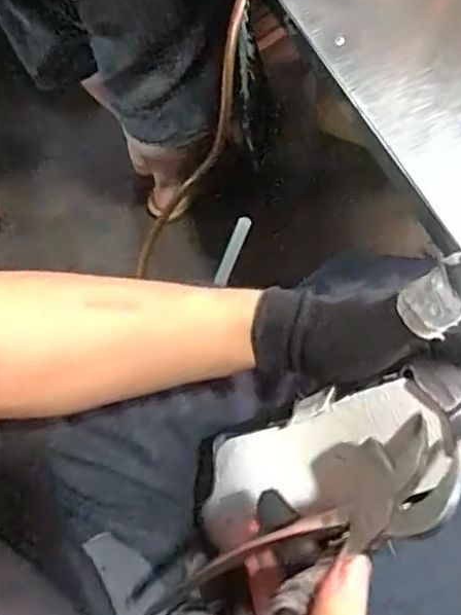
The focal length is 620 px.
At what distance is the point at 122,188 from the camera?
1.221 metres

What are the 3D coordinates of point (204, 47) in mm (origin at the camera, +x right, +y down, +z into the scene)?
(-33, -327, 743)

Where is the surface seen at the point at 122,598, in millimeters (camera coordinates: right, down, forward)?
(-63, 176, 449)

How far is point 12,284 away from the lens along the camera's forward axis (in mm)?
386

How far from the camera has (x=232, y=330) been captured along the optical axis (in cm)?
36.2

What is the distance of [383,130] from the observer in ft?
1.584

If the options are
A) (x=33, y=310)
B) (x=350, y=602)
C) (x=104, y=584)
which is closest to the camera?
(x=350, y=602)

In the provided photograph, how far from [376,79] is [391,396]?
0.295m

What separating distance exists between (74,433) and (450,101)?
0.389m

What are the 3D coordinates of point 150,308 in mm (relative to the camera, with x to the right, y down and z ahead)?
(-43, -3, 371)

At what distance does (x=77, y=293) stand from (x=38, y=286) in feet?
0.080

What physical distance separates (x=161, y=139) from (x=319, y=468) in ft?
2.075

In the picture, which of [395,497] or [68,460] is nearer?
[395,497]

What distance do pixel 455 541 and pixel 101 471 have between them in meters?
0.245

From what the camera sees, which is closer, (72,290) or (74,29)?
(72,290)

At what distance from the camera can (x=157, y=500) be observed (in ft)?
1.583

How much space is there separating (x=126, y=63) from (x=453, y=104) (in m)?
0.469

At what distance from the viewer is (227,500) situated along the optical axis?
1.456ft

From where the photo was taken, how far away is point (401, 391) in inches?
13.14

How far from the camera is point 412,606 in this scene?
1.327ft

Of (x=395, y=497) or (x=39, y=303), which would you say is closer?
(x=395, y=497)

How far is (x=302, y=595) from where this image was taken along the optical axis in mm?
314

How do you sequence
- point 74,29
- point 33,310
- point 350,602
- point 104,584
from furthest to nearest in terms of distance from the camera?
point 74,29 > point 104,584 > point 33,310 > point 350,602
